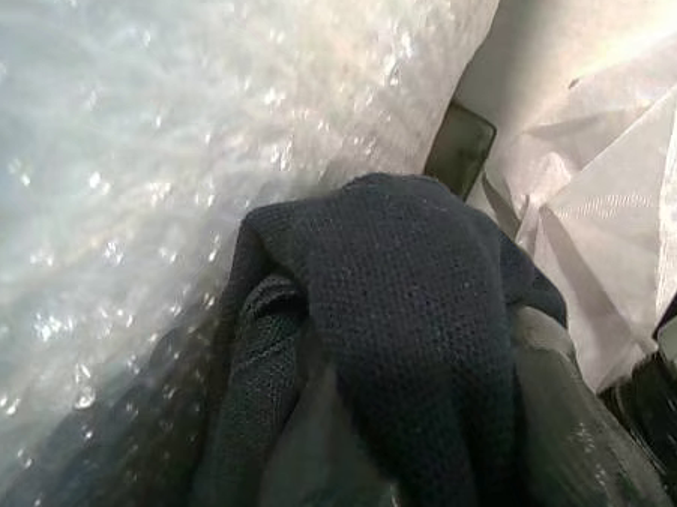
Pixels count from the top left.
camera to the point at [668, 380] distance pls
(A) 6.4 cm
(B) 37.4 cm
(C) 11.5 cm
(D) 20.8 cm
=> D
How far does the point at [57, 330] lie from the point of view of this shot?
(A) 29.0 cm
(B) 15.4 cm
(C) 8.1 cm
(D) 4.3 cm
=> C
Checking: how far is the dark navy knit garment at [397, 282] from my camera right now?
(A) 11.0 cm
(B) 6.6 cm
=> B
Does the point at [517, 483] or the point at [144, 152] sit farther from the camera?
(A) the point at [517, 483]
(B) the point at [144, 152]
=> B
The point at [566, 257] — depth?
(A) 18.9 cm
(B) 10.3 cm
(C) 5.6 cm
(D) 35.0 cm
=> D
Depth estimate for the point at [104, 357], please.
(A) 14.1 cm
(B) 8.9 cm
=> B
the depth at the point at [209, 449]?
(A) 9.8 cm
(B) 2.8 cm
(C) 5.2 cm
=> A
